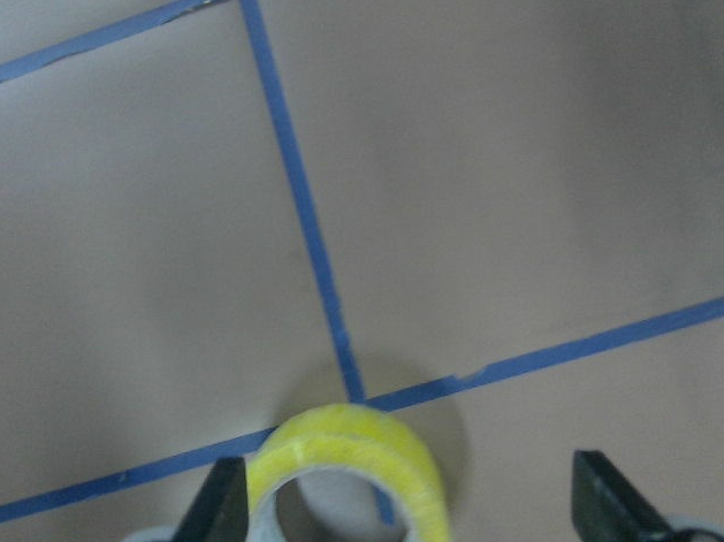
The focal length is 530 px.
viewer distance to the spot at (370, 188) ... 11.3 in
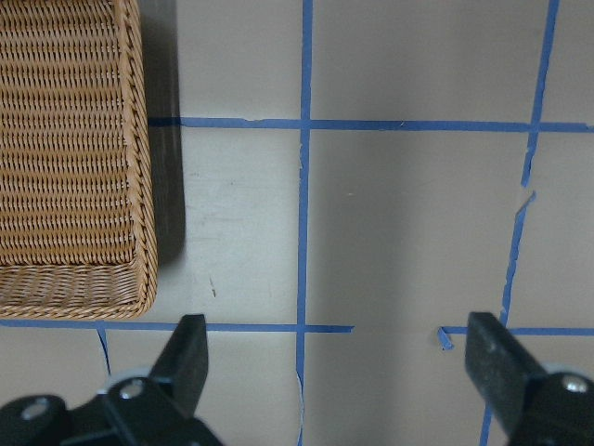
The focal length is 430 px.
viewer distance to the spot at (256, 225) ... 19.0 in
